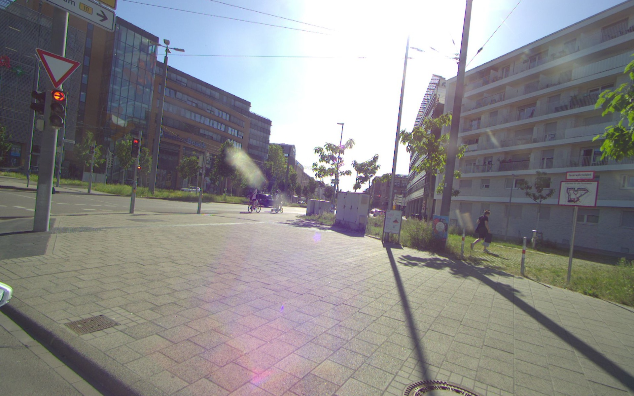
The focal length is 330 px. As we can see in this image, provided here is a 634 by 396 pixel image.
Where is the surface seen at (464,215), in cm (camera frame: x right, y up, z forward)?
(1989, -109, 4453)

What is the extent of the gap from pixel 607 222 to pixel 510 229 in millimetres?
9542

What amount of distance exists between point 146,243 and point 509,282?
26.8 feet

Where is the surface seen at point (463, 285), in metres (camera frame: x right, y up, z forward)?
(2.87, -1.50, 6.43)

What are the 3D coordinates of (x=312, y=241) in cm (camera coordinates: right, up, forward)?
(-21, -110, 1078)

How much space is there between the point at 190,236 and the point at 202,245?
1688 mm

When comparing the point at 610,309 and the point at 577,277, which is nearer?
the point at 610,309

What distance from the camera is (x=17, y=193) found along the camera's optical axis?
16653 millimetres

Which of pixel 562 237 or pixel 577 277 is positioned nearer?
pixel 577 277

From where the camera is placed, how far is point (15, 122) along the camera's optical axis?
156 ft

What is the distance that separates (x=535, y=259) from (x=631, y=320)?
8.32 m

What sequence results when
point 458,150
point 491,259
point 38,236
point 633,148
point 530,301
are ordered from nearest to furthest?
point 530,301 < point 38,236 < point 633,148 < point 491,259 < point 458,150

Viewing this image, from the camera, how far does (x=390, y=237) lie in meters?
13.2

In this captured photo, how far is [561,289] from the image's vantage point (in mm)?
7096

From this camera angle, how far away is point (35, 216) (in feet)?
33.9

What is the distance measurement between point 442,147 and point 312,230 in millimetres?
6694

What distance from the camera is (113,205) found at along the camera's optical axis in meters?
17.3

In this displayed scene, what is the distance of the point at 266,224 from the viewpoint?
15.4 meters

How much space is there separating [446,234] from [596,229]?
2731cm

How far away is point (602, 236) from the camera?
95.4 feet

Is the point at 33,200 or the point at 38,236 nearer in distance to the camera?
the point at 38,236

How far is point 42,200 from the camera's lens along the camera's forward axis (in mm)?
14944

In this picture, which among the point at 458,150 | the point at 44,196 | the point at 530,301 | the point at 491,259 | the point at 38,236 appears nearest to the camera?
the point at 530,301
